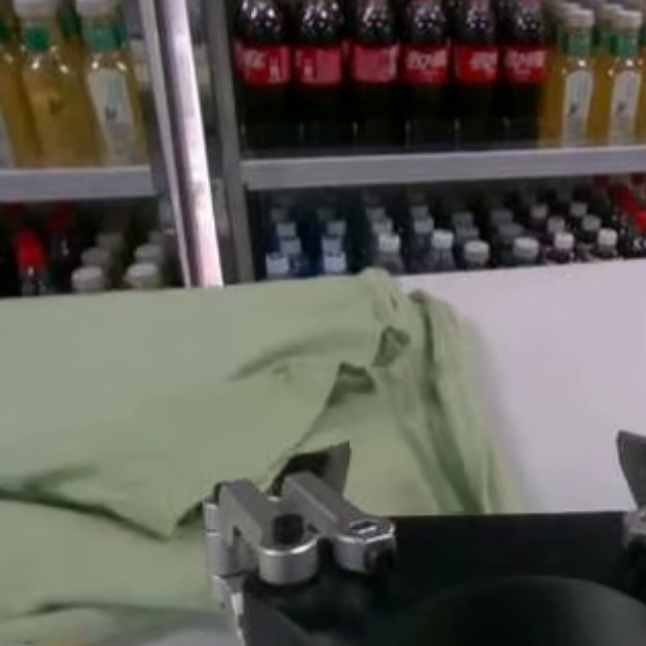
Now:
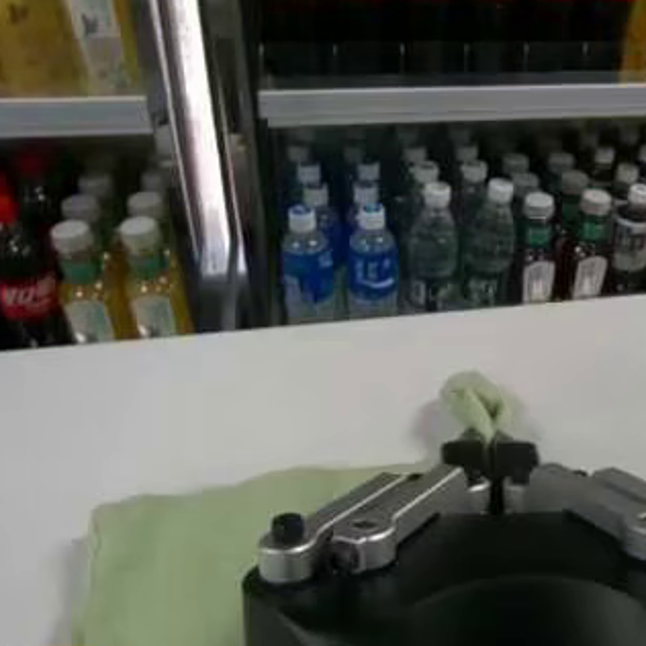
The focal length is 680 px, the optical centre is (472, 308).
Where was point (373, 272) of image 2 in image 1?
hidden
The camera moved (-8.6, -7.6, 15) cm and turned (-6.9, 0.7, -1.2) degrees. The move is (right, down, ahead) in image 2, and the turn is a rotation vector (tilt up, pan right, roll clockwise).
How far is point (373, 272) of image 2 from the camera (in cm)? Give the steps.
In image 1: hidden, so can't triangulate
Depth by eye: about 71.7 cm
